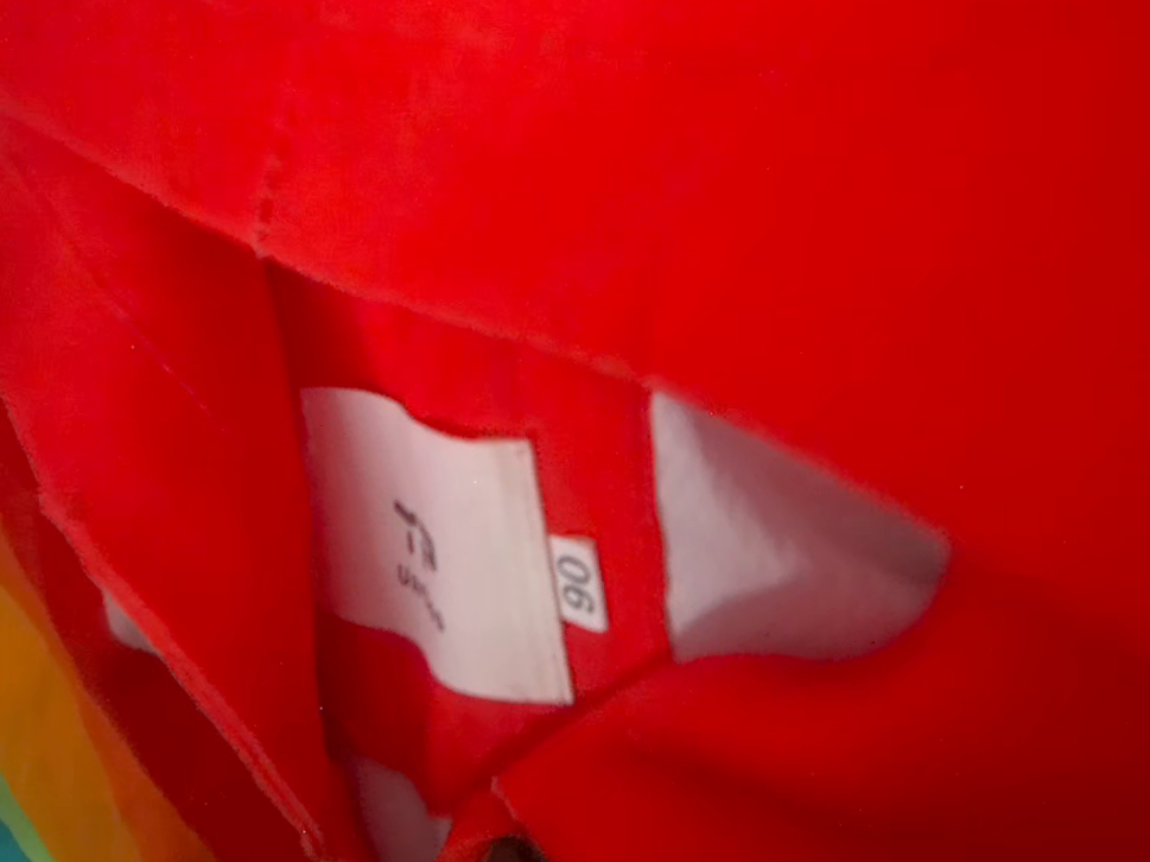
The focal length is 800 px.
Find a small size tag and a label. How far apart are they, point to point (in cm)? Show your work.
Small size tag: pixel (575, 556), depth: about 8.8 cm
Label: pixel (432, 521), depth: about 10.0 cm
Difference across the image: about 1.8 cm
Depth difference = 10.0 - 8.8 = 1.2 cm
Total distance = sqrt(difference across the image^2 + depth difference^2) = sqrt(1.8^2 + 1.2^2) = 2.2 cm
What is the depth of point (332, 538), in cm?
11.3
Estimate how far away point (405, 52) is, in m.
0.07
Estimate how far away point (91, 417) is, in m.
0.10
